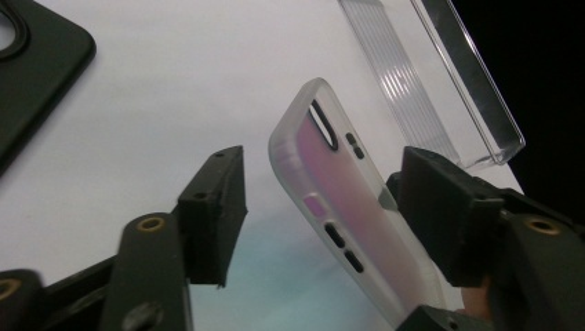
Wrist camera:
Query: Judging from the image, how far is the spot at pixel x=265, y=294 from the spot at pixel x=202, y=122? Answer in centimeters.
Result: 12.1 centimeters
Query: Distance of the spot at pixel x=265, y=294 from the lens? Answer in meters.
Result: 0.190 meters
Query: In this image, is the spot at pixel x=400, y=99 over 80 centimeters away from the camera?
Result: no
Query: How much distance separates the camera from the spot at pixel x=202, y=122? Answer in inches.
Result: 8.0 inches
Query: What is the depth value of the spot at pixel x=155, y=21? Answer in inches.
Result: 8.3 inches
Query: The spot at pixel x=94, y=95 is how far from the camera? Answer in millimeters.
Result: 172 millimeters
